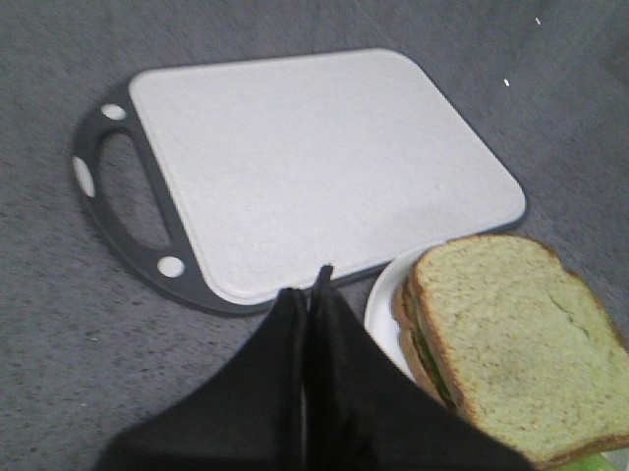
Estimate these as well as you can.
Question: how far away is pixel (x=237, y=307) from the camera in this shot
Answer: 316 millimeters

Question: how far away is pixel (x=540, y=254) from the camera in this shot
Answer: 325 millimeters

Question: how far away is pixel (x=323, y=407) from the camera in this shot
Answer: 87 millimeters

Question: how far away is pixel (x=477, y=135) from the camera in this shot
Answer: 500 millimeters

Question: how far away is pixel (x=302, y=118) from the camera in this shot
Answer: 449 millimeters

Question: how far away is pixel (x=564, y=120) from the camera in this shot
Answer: 554 millimeters

